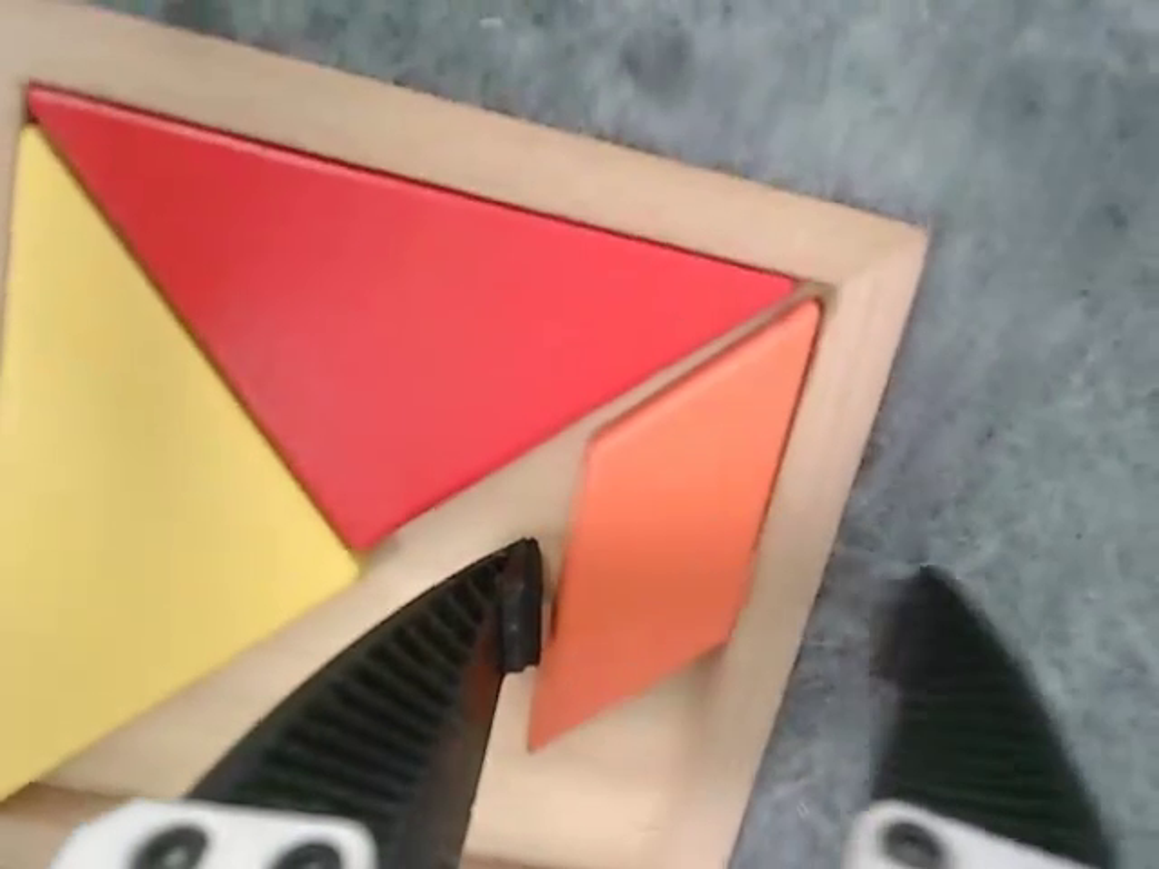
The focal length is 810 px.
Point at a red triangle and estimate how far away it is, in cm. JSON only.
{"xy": [399, 326], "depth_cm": 10.3}
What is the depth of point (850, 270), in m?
0.10
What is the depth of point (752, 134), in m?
0.11
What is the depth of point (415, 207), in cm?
9.9
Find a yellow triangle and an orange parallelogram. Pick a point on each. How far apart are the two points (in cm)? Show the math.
Yellow triangle: pixel (127, 489), depth: about 10.7 cm
Orange parallelogram: pixel (680, 527), depth: about 11.3 cm
Gap in the image plane: about 7.3 cm
Depth gap = 11.3 - 10.7 = 0.6 cm
Total distance = sqrt(gap in the image plane^2 + depth gap^2) = sqrt(7.3^2 + 0.6^2) = 7.3 cm
